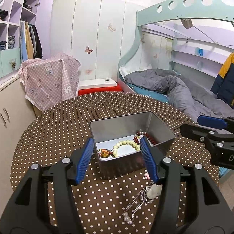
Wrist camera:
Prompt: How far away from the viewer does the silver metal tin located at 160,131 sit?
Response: ~0.7 ft

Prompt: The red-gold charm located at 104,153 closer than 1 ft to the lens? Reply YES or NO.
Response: YES

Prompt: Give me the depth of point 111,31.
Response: ~4.4 ft

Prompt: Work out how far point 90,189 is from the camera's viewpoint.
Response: ~0.5 ft

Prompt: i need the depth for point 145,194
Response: ~0.5 ft

